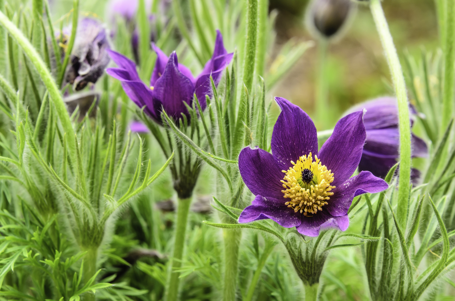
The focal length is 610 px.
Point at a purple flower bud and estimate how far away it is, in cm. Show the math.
Pixel: (170, 82)
Edge pixels: (123, 88), (220, 74)
Size in the image = √((220 - 123)² + (88 - 74)²) = 98 px
True size ≈ 4.3 cm
Distance = focal length × true size / size in the image = 610 × 4.3 / 98 = 26.8 cm
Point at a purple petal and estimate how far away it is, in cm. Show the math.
Pixel: (344, 147)
Edge pixels: (332, 184), (356, 112)
Size in the image = √((356 - 332)² + (184 - 112)²) = 76 px
True size ≈ 3.0 cm
Distance = focal length × true size / size in the image = 610 × 3.0 / 76 = 24.1 cm
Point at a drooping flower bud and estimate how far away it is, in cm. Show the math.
Pixel: (86, 53)
Edge pixels: (80, 89), (91, 18)
Size in the image = √((91 - 80)² + (89 - 18)²) = 72 px
True size ≈ 3.6 cm
Distance = focal length × true size / size in the image = 610 × 3.6 / 72 = 30.5 cm
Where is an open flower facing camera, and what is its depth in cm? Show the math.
Pixel: (306, 173)
Edge pixels: (240, 216), (362, 147)
Size in the image = √((362 - 240)² + (216 - 147)²) = 140 px
True size ≈ 5.6 cm
Distance = focal length × true size / size in the image = 610 × 5.6 / 140 = 24.4 cm
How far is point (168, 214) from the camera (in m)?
0.40
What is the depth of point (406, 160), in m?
0.25
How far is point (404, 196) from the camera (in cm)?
24.8
